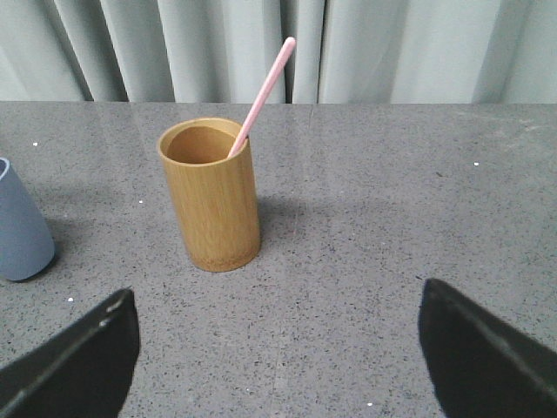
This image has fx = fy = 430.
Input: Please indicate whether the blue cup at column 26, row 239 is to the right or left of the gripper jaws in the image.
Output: left
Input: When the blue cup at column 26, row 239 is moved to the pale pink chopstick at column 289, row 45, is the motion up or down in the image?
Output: up
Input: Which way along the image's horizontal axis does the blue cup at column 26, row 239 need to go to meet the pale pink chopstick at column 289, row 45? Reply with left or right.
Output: right
